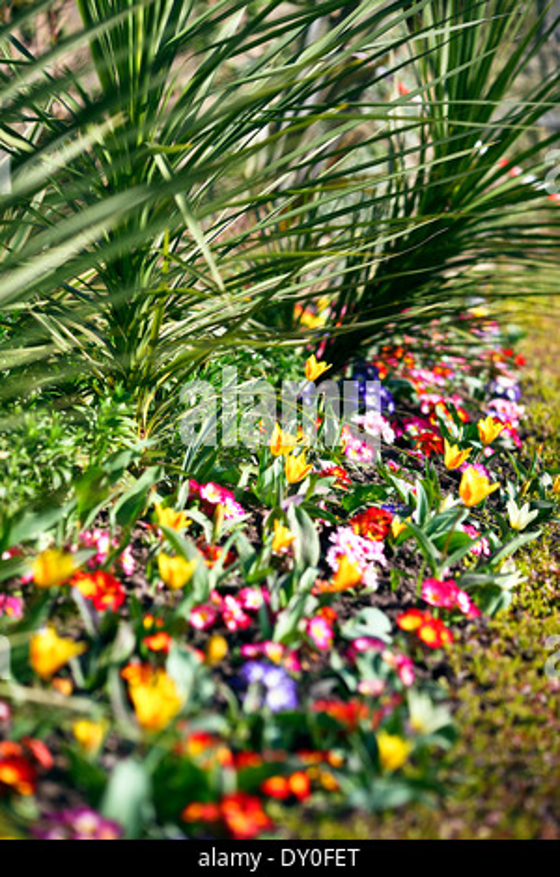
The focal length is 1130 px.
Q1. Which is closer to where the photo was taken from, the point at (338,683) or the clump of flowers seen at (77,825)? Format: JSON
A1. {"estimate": "clump of flowers seen at (77,825)"}

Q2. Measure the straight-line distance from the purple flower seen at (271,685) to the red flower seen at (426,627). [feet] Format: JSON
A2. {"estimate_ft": 0.8}

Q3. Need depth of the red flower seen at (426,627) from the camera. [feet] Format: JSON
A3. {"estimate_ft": 5.1}

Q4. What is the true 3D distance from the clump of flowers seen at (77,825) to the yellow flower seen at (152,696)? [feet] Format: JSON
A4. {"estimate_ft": 0.6}

